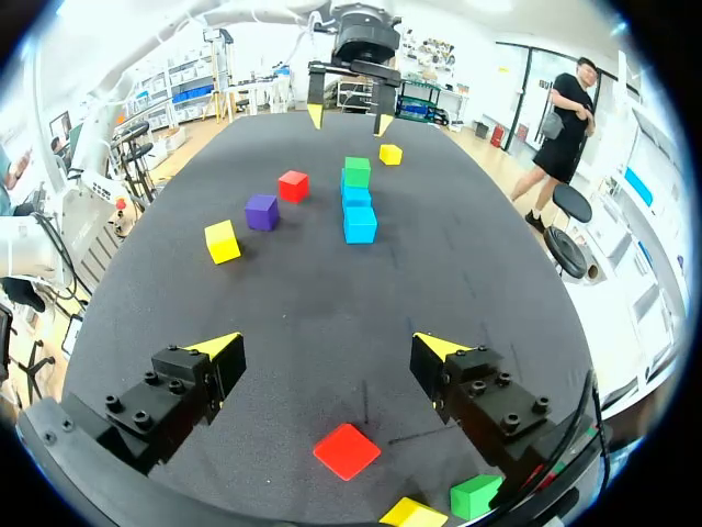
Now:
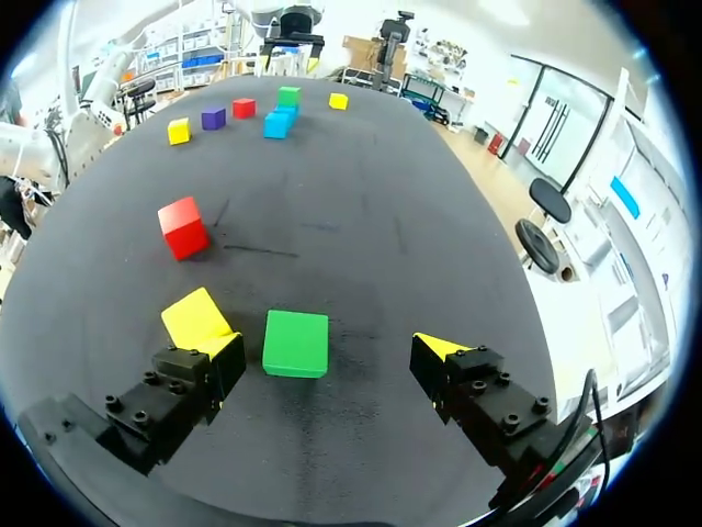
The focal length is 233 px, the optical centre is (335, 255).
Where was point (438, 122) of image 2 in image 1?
[438, 123]
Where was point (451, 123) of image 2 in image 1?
[451, 123]
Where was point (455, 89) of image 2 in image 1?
[449, 87]
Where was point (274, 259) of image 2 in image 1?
[440, 435]
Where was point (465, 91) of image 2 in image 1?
[459, 87]
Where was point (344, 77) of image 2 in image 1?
[339, 92]
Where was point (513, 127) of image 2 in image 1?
[512, 117]
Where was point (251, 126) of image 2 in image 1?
[316, 220]
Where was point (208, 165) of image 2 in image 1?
[300, 313]
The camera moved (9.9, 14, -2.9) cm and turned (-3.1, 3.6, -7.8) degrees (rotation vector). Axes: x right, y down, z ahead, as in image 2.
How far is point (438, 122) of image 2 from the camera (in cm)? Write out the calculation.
Match in image 1: (438, 123)
Lens distortion: too large to triangulate
Depth by eye ≈ 367.6 cm
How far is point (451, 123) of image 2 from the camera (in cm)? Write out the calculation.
Match in image 1: (451, 123)
Lens distortion: too large to triangulate
Depth by eye ≈ 360.4 cm
